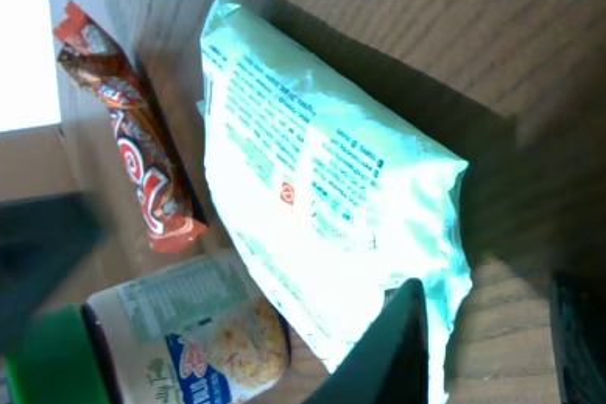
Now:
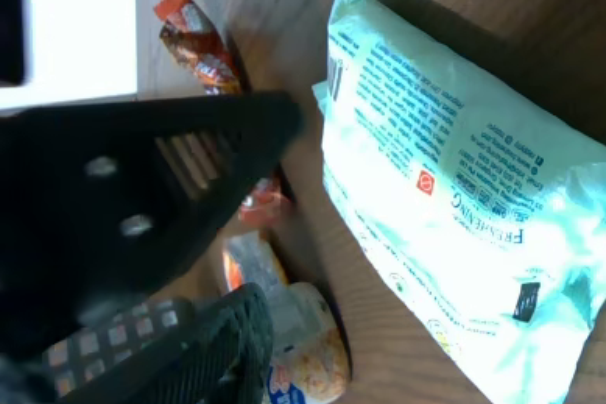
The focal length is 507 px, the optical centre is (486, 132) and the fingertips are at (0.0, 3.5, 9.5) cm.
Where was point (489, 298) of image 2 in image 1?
[353, 306]
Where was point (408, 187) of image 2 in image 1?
[273, 199]
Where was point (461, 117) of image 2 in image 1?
[314, 124]
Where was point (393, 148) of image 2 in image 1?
[258, 161]
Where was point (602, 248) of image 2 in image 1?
[451, 249]
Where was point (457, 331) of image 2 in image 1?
[327, 344]
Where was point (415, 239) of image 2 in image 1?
[283, 252]
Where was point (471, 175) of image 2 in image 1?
[323, 182]
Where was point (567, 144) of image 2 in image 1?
[405, 144]
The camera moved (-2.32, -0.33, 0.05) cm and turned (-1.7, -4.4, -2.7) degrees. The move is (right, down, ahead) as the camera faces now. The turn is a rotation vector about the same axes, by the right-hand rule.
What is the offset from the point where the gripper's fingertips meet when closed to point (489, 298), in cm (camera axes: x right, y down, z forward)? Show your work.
In image 1: (353, 306)
Lens distortion: small
Without the rotation = (353, 306) rotated by (1.7, 4.4, 2.7) degrees = (387, 281)
Parallax in x = 387 − 489 = -102 px
Pixels from centre = 387 − 486 = -99 px
Depth = (focal length × move right − pixels from centre × move ahead) ÷ parallax = (507 × (-2.32) − (-99) × 0.05) ÷ (-102) = (-1176.24 − (-4.95)) ÷ (-102) = -1171.29 ÷ (-102) = 11.5 cm
Right of the camera = (x − centre x) × depth ÷ focal length = (489 − 486) × 11.5 ÷ 507 = 0.1 cm
Down from the camera = (y − centre y) × depth ÷ focal length = (298 − 132) × 11.5 ÷ 507 = 3.8 cm
Offset = (right, down, depth) − fingertips = (0.1, 3.8, 11.5) − (0.0, 3.5, 9.5) = (0.1, 0.3, 2.0) cm
If I closed now, would that point be between the fingertips? no
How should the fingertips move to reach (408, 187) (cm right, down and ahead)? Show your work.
In image 1: (273, 199)
Lens distortion: small
Without the rotation = (273, 199) rotated by (1.7, 4.4, 2.7) degrees = (316, 173)
Parallax in x = 316 − 408 = -92 px
Pixels from centre = 316 − 486 = -170 px
Depth = (focal length × move right − pixels from centre × move ahead) ÷ parallax = (507 × (-2.32) − (-170) × 0.05) ÷ (-92) = (-1176.24 − (-8.5)) ÷ (-92) = -1167.74 ÷ (-92) = 12.7 cm
Right of the camera = (x − centre x) × depth ÷ focal length = (408 − 486) × 12.7 ÷ 507 = -2.0 cm
Down from the camera = (y − centre y) × depth ÷ focal length = (187 − 132) × 12.7 ÷ 507 = 1.4 cm
Offset = (right, down, depth) − fingertips = (-2.0, 1.4, 12.7) − (0.0, 3.5, 9.5) = (-2.0, -2.1, 3.2) cm
If I closed now, would that point be between the fingertips? no
